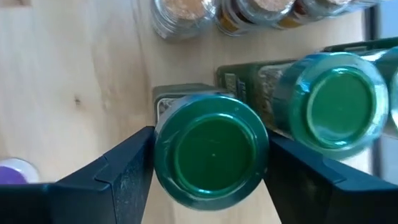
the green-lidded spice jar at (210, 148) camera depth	0.084 meters.
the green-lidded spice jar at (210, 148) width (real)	0.042 meters.
